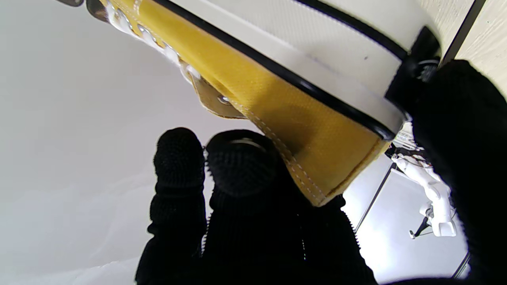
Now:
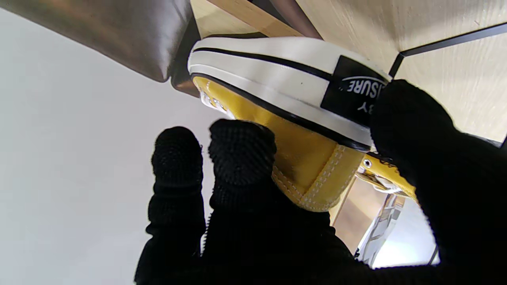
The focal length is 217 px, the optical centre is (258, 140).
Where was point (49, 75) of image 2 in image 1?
out of view
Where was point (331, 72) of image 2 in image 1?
moved
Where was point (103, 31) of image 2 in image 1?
out of view
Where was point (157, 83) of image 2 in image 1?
[70, 7]
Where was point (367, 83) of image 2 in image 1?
moved
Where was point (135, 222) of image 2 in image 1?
[70, 175]
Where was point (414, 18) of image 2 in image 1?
out of view
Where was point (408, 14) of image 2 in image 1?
out of view
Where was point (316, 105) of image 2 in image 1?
moved
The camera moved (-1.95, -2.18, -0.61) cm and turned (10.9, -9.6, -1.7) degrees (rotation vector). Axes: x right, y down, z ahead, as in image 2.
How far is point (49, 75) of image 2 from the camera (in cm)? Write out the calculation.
In image 1: out of view, so can't triangulate
Estimated depth ≈ 20.3 cm
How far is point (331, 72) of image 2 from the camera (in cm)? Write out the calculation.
In image 1: it moved, so can't triangulate
Estimated depth ≈ 8.5 cm
